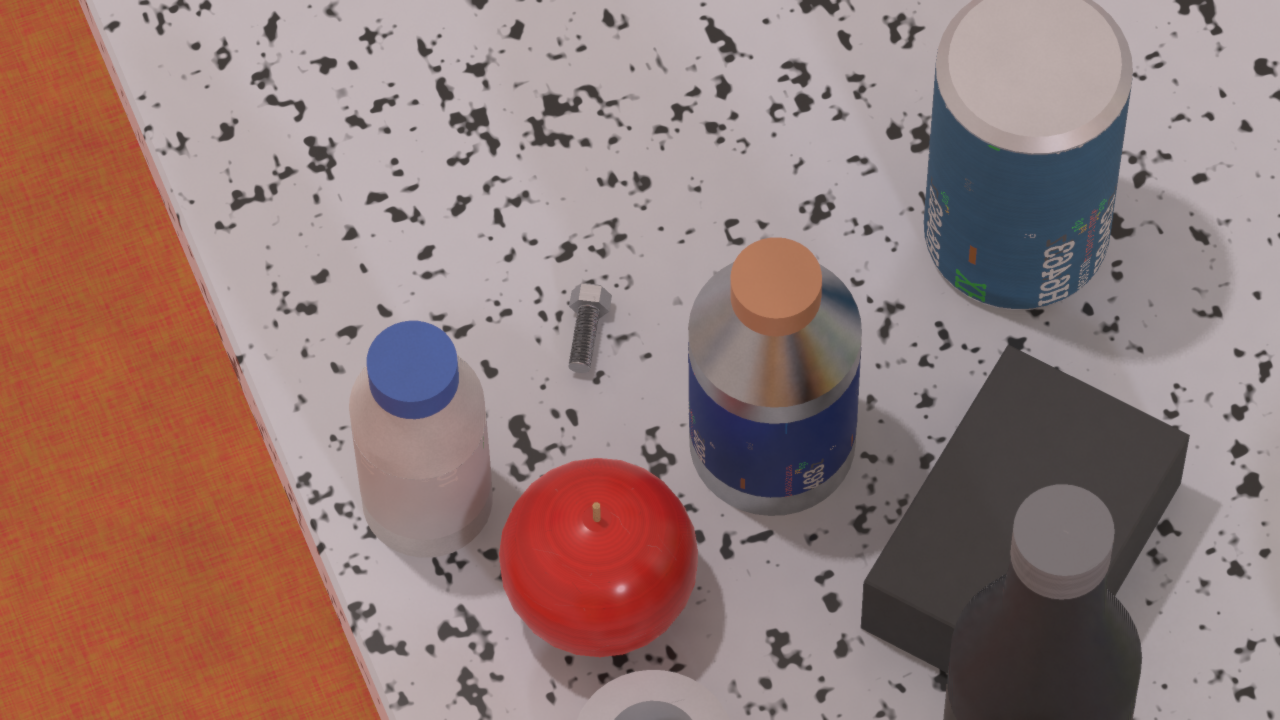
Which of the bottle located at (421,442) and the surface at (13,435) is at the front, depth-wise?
The bottle located at (421,442)

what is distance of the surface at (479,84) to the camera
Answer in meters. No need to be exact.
1.9m

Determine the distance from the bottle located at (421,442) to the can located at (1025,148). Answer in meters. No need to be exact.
0.2m

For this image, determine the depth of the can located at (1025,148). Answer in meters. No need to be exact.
1.8m

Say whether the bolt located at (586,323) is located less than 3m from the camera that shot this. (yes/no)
Yes

